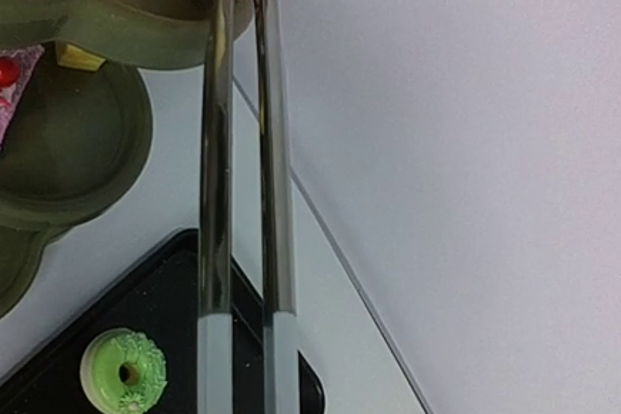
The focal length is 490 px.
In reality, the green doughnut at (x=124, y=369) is 66 mm wide.
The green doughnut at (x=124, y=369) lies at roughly 368 mm from the camera.
